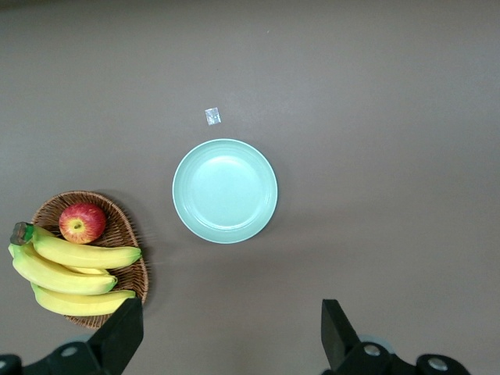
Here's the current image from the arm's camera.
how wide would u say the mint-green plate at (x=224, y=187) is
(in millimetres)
196 millimetres
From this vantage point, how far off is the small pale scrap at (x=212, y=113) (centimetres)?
57.4 centimetres
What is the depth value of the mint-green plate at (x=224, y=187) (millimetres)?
584 millimetres
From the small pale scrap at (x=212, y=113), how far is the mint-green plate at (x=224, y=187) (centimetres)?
14.1 centimetres
